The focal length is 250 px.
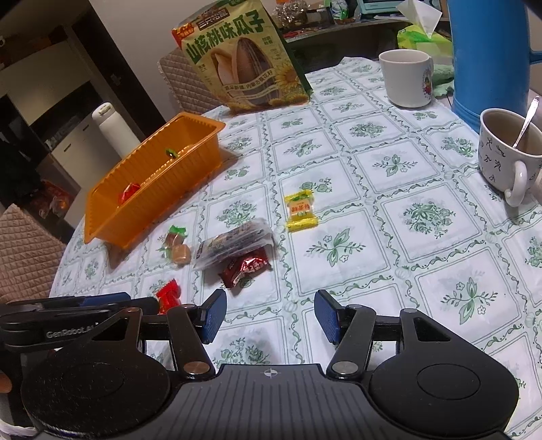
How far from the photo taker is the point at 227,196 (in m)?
0.337

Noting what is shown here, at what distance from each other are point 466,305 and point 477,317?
15mm

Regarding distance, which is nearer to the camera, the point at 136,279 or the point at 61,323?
the point at 61,323

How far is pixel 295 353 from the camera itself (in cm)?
18.7

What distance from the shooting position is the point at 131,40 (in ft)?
3.011

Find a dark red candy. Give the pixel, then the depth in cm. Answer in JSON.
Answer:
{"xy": [245, 267], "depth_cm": 24.0}

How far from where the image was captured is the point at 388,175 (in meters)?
0.261

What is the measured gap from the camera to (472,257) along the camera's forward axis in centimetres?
17.0

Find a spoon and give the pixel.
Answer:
(528, 116)

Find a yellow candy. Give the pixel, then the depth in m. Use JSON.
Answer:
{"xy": [301, 211], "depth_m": 0.262}

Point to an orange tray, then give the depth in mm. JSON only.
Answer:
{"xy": [203, 149], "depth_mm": 352}

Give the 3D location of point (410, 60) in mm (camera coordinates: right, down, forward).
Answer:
(227, -283, 293)

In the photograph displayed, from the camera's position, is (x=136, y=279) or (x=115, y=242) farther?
(x=115, y=242)

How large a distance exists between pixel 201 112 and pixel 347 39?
0.892 m

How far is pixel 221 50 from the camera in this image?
0.369 metres

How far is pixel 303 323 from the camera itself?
201 mm

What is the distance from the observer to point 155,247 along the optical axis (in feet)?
1.095

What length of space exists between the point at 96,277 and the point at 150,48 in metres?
1.301

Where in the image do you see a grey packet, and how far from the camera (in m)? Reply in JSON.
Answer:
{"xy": [234, 244], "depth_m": 0.241}

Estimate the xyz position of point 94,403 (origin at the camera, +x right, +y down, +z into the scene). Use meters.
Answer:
(-0.038, 0.037, 0.035)

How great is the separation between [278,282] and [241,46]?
1.310 ft

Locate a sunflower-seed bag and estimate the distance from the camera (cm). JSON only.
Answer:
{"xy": [242, 64], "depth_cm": 38.8}

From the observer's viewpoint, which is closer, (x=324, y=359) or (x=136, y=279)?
(x=324, y=359)
